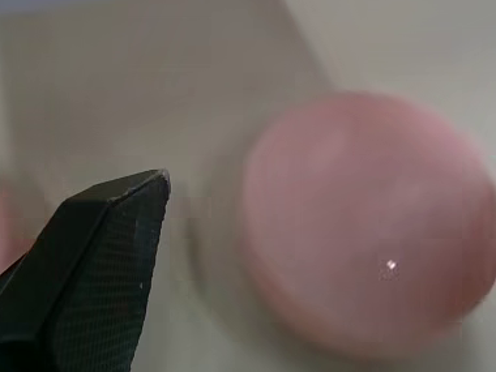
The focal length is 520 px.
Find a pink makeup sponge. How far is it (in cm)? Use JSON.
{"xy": [375, 216], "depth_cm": 10.3}
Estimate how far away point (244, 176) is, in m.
0.11
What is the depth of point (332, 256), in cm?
9.9
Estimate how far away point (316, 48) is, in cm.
13.8
